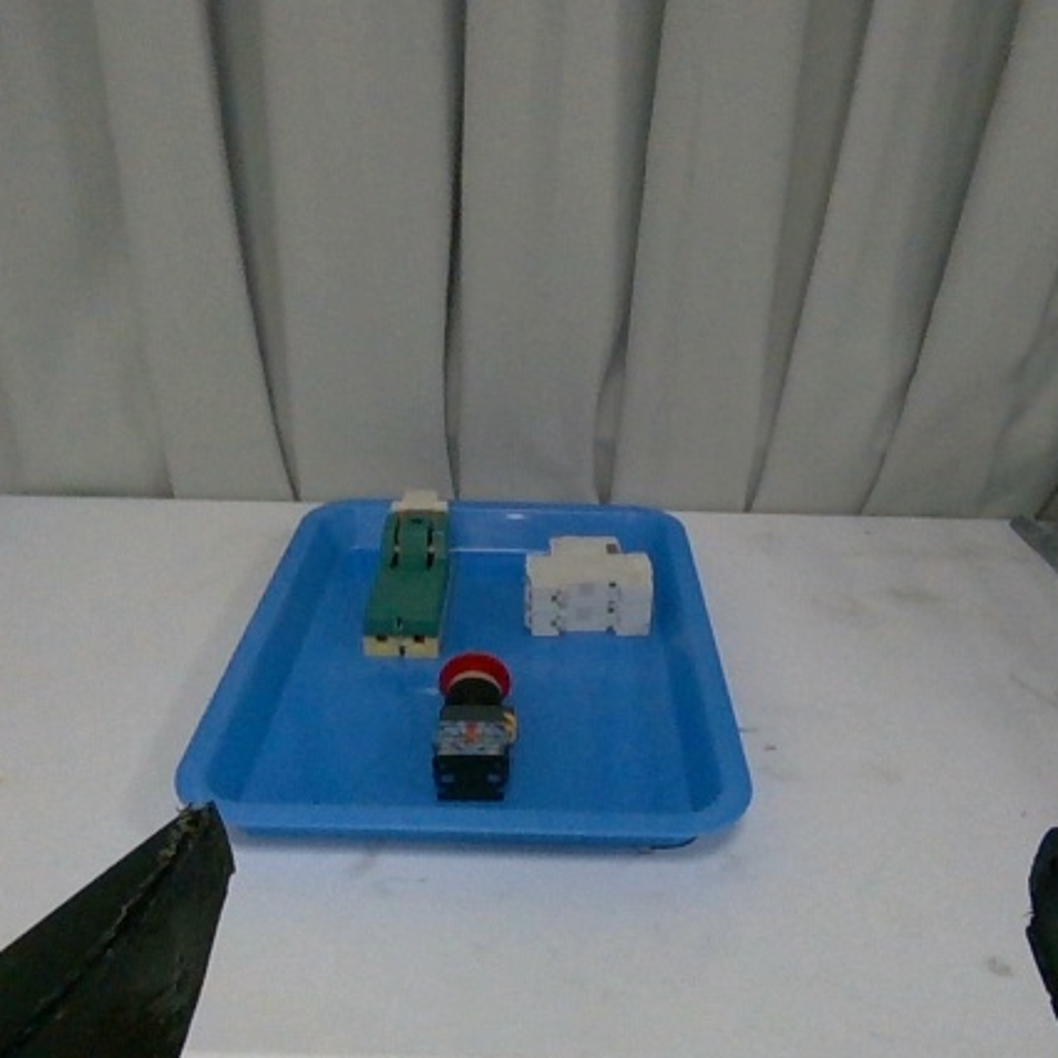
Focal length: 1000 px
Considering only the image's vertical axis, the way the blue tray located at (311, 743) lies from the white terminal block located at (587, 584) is down.
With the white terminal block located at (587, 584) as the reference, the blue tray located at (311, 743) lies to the left in the picture.
